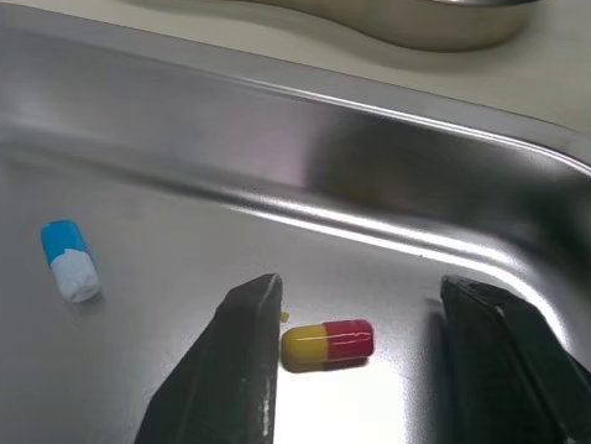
**What is the depth value of the spot at x=140, y=351? [millimetres] Roughly is fine.**
Around 97mm.

**Is the glossy capsule at x=329, y=341 set back farther from the camera than the tray at x=172, y=106? Answer yes or no.**
No.

**what is distance of the spot at x=218, y=344 to the camera
[millimetres] Roughly is fine.**
Around 71mm.

**Now find how far the spot at x=539, y=226 is from the tray at x=172, y=106. [millimetres] Roughly is fine.**
Around 90mm.

**The spot at x=563, y=391 closer than the spot at x=539, y=226? Answer yes or no.**
Yes.

**how far is the spot at x=140, y=351 from the glossy capsule at x=329, y=341 in real life
[millimetres] Roughly is fine.**
Around 37mm.

**Is distance camera to the spot at x=367, y=128 smaller than 60mm? Answer yes or no.**
No.

**What's the camera depth reading for the spot at x=417, y=203? [millimetres] Roughly is fine.**
Around 114mm.

